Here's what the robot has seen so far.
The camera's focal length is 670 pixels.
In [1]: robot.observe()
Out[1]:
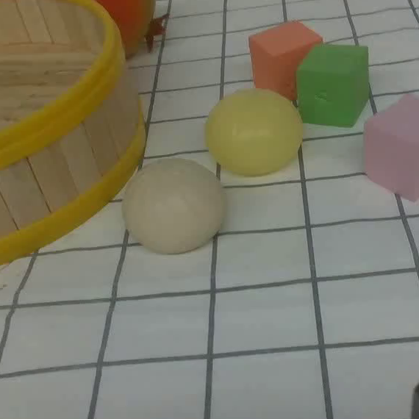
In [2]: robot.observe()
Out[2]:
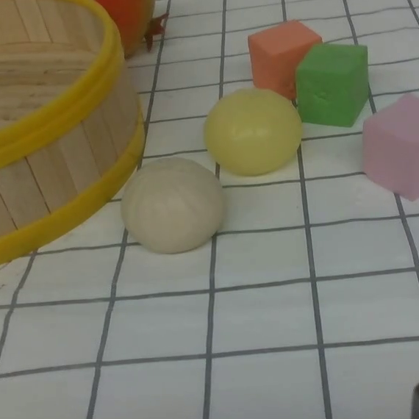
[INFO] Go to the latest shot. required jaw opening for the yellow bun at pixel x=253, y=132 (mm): 55
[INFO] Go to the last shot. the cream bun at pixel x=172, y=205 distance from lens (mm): 324
